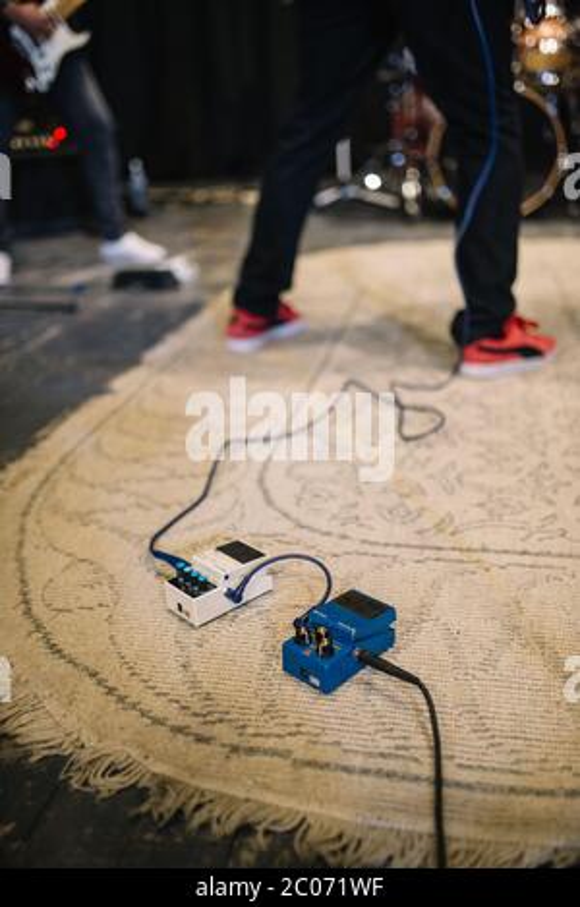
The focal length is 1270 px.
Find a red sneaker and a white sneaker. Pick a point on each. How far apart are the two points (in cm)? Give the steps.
Red sneaker: pixel (509, 351), depth ≈ 338.1 cm
White sneaker: pixel (132, 252), depth ≈ 452.6 cm
Difference across the image ≈ 123.3 cm
Depth difference = 452.6 − 338.1 = 114.5 cm
Total distance = √(difference across the image² + depth difference²) = √(123.3² + 114.5²) = 168.3 cm
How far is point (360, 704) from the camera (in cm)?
247.0
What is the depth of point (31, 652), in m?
2.576
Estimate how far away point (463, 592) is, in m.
2.652
